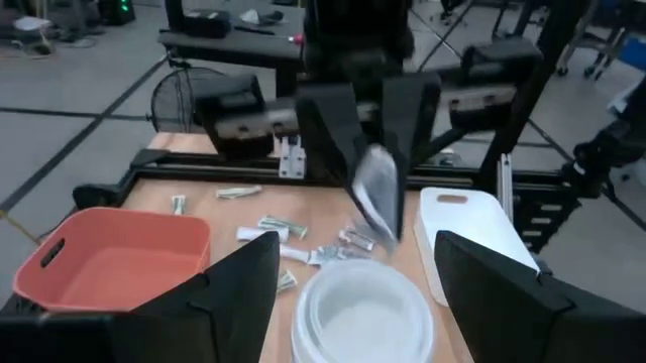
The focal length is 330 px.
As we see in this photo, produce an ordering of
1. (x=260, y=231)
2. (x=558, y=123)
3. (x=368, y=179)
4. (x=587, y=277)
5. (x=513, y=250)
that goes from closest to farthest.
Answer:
(x=368, y=179), (x=513, y=250), (x=260, y=231), (x=587, y=277), (x=558, y=123)

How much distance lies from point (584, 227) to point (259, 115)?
6.460ft

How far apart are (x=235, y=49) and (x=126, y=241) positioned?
0.625 metres

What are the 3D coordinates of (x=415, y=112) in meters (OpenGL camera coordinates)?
(0.044, 0.036, -0.162)

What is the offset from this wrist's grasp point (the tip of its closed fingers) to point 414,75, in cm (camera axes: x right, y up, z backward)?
(3.6, 7.7, -6.0)

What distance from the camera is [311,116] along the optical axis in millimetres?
172

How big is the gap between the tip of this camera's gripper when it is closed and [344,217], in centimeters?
50.5

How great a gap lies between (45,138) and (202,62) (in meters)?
1.816

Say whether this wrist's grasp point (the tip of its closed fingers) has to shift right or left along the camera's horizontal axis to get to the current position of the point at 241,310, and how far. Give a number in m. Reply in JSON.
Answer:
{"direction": "left", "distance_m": 0.029}

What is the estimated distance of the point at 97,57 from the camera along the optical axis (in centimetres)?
320.0

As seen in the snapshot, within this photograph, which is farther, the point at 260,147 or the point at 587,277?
the point at 587,277

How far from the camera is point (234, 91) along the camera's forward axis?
7.35 inches

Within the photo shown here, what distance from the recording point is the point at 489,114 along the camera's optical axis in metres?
0.207

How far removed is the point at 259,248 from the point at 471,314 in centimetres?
5.9

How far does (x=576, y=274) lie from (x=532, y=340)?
1.712 metres

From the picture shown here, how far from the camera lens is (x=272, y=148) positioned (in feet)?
0.709

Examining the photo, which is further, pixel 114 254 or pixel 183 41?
pixel 183 41

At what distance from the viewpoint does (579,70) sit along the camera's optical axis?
363.9 centimetres

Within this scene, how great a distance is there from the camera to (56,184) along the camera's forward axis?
5.945 feet

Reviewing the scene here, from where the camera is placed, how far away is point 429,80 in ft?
0.550

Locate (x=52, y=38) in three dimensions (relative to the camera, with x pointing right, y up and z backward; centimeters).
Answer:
(-285.5, 153.5, -338.4)

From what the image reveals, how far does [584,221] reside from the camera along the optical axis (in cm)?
165.2

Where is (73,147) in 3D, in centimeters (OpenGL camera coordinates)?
(-162.3, 24.2, -207.7)

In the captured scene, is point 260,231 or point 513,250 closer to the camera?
point 513,250

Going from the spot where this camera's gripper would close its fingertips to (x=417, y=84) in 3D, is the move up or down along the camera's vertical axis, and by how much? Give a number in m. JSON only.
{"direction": "up", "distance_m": 0.071}

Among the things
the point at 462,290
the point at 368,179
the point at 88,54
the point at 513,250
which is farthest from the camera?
the point at 88,54

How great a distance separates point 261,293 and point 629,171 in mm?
2686
